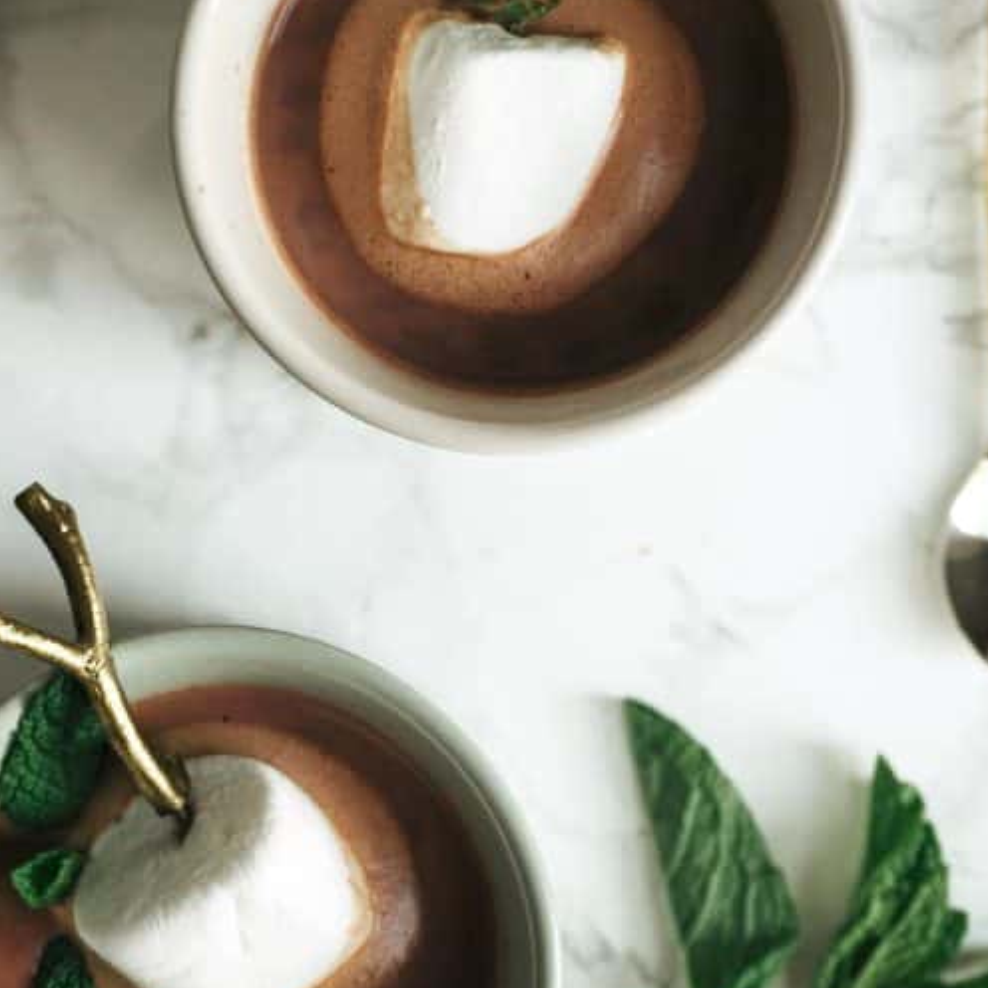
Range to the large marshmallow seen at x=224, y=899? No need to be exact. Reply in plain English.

It's roughly 15 inches from the lens.

